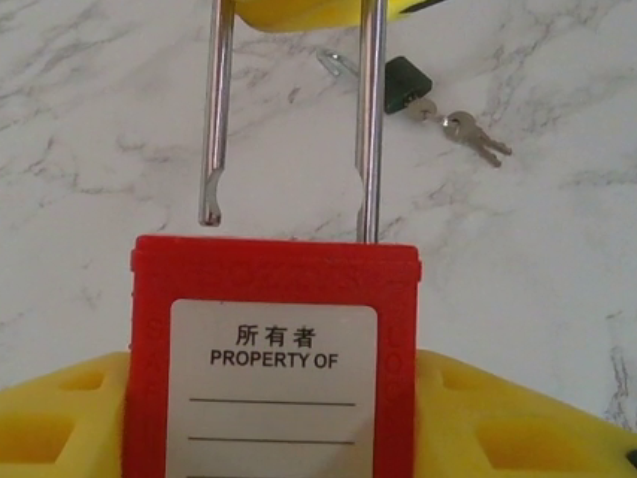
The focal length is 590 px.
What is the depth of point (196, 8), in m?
0.41
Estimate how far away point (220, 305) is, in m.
0.07
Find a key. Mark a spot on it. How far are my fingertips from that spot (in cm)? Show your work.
Where the fingertips would meet: at (267, 386), depth ≈ 9.5 cm
Key: at (461, 127), depth ≈ 32.4 cm
Forward = object depth − fingertip depth = 32.4 − 9.5 = 22.9 cm
Right of the fingertips ≈ 11.0 cm
Down from the fingertips ≈ -7.2 cm
Straight-line distance = √(forward² + right² + down²) = √(22.9² + 11.0² + (-7.2)²) = 26.4 cm
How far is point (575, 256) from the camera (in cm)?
27.6
